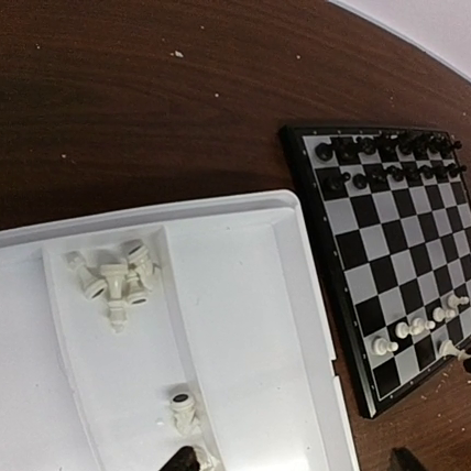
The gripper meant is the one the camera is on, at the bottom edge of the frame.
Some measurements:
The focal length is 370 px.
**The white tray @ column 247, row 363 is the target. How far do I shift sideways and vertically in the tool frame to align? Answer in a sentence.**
The in-plane displacement from the gripper axis to the white tray @ column 247, row 363 amounts to 1.5 inches to the left and 3.6 inches down.

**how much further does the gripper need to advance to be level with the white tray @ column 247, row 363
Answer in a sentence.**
In the pointing direction, the distance still to close between the jaws and the white tray @ column 247, row 363 is 6.4 inches.

